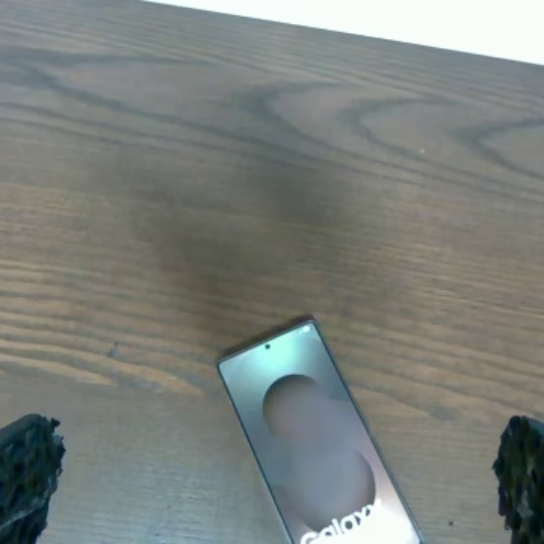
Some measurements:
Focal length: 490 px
1. my fingertips and the phone at 337,500, less than 0.1 m apart? True or false?
false
